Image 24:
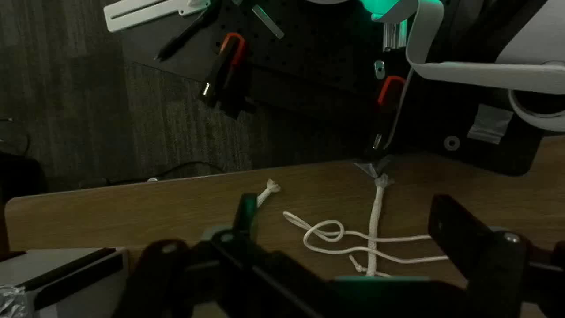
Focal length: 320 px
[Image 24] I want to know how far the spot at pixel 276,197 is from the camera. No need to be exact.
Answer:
Close to 574 millimetres.
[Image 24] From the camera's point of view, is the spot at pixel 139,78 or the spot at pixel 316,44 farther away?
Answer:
The spot at pixel 139,78, by depth.
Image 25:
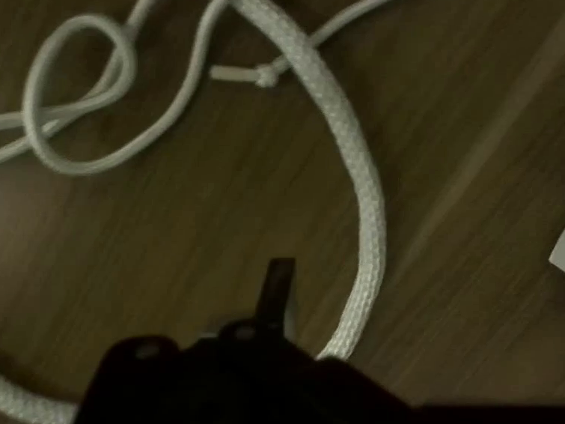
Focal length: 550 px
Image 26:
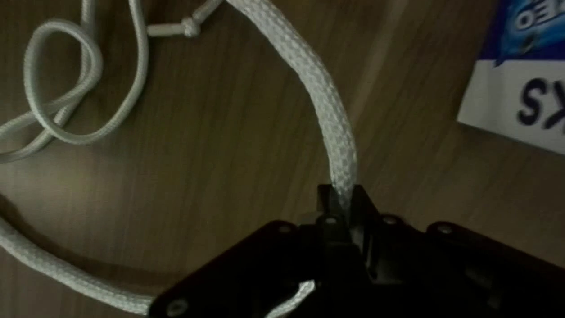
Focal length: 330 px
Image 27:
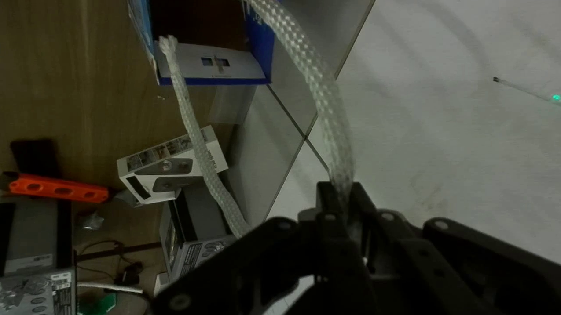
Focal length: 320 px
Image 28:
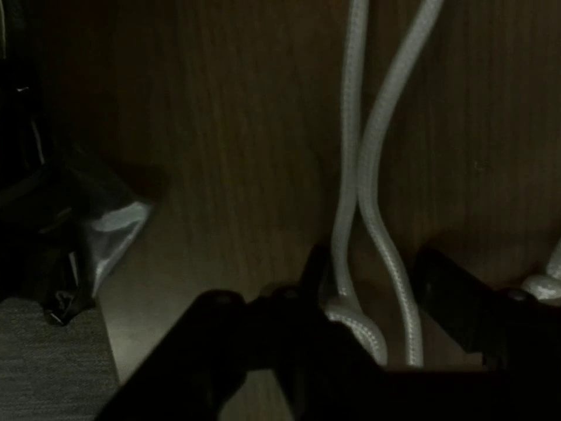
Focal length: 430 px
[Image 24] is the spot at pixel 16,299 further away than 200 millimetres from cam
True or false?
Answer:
true
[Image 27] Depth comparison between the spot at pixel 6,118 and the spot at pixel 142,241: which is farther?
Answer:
I'd go with the spot at pixel 142,241.
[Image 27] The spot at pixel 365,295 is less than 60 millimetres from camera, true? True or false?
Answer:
false
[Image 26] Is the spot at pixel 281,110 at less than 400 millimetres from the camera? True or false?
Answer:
true
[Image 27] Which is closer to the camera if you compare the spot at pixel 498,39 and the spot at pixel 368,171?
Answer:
The closer one is the spot at pixel 498,39.
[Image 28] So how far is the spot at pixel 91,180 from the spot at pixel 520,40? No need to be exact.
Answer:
160 millimetres
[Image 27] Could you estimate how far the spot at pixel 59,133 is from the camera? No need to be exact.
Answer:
660 millimetres.
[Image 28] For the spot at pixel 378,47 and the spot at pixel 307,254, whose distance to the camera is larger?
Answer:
The spot at pixel 307,254 is farther.
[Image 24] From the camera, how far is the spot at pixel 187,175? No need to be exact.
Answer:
Roughly 1421 millimetres from the viewpoint.
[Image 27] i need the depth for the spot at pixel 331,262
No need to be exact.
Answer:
The spot at pixel 331,262 sits about 92 millimetres away.
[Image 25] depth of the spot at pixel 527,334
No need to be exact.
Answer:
Depth: 301 millimetres.
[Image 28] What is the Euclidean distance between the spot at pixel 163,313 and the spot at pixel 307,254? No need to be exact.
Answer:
Close to 66 millimetres.
